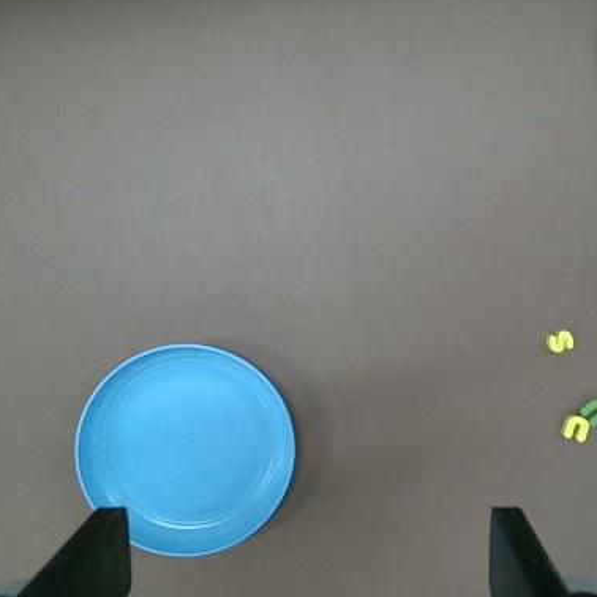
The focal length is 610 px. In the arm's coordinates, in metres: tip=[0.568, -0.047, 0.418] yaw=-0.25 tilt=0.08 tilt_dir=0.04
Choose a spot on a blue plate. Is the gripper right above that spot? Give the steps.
Blue plate: at (185, 446)
Where the gripper would land: (307, 324)
Gap right in the picture: about -0.118 m
Gap up in the picture: about -0.111 m
Picture right, in the arm's axes = (cos(yaw), sin(yaw)) = (cos(-0.25), sin(-0.25)) = (0.969, -0.247)
Picture up, in the arm's axes = (-sin(yaw), cos(yaw)) = (0.247, 0.969)
Move = gap right * picture right + gap up * picture up = -0.118 * (0.969, -0.247) + (-0.111) * (0.247, 0.969) = (-0.142, -0.078) m
Goal = tip + move = (0.568, -0.047) + (-0.142, -0.078) = (0.426, -0.125) m
Distance to move = sqrt((-0.142)^2 + (-0.078)^2) = 0.162 m
Lined up (within 0.02 m)? 0.162 >= 0.02, so no
